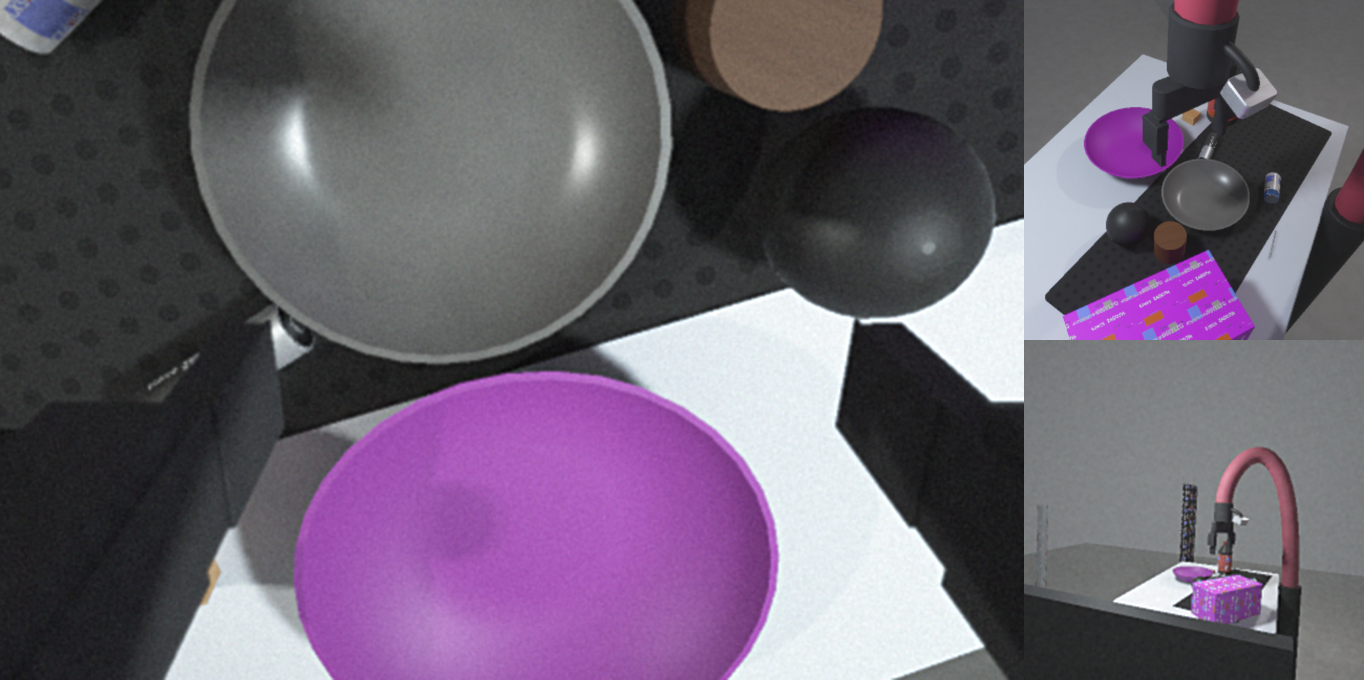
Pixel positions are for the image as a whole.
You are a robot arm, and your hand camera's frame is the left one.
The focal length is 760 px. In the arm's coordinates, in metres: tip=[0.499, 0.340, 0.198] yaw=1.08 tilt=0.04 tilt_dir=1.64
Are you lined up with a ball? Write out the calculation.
Ball: pixel (875, 212)
Spot straight below the gripper: (519, 187)
Error right in the image: about 0.096 m
Error up in the image: about 0.006 m (measured parallel to the ground, though from here the point appears below the landing spot)
Image right, in the arm's axes = (cos(yaw), sin(yaw)) = (cos(1.08), sin(1.08)) = (0.471, 0.882)
Image up, in the arm's axes = (-sin(yaw), cos(yaw)) = (-0.882, 0.471)
Move = error right * image right + error up * image up = 0.096 * (0.471, 0.882) + 0.006 * (-0.882, 0.471) = (0.040, 0.087) m
New position = tip + move = (0.499, 0.340) + (0.040, 0.087) = (0.539, 0.427) m
Distance to move = sqrt(0.040^2 + 0.087^2) = 0.096 m
Lined up (within 0.02 m)? 0.096 >= 0.02, so no
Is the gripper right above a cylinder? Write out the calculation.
Cylinder: pixel (779, 19)
Spot straight below the gripper: (519, 187)
Error right in the image: about 0.070 m
Error up in the image: about 0.056 m
Image right, in the arm's axes = (cos(yaw), sin(yaw)) = (cos(1.08), sin(1.08)) = (0.471, 0.882)
Image up, in the arm's axes = (-sin(yaw), cos(yaw)) = (-0.882, 0.471)
Move = error right * image right + error up * image up = 0.070 * (0.471, 0.882) + 0.056 * (-0.882, 0.471) = (-0.016, 0.088) m
New position = tip + move = (0.499, 0.340) + (-0.016, 0.088) = (0.483, 0.428) m
Distance to move = sqrt((-0.016)^2 + 0.088^2) = 0.089 m
Lined up (within 0.02 m)? 0.089 >= 0.02, so no
